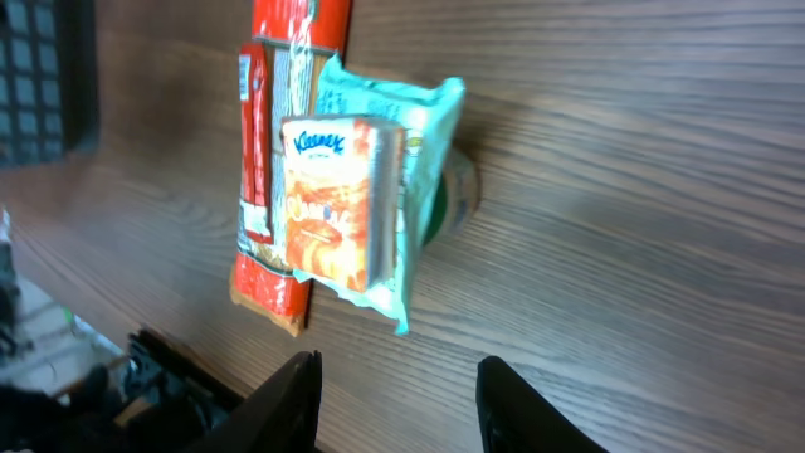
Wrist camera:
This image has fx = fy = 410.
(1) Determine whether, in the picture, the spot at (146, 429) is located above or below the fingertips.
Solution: In the picture, the spot at (146, 429) is below the fingertips.
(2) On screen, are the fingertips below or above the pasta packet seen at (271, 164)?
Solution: The fingertips appear below the pasta packet seen at (271, 164) in the photo.
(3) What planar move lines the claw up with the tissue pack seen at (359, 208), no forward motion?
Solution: 1.7cm left and 0.7cm up, roughly.
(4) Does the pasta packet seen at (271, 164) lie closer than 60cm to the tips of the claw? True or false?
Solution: True
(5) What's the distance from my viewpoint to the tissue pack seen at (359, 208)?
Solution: Depth: 16.9cm.
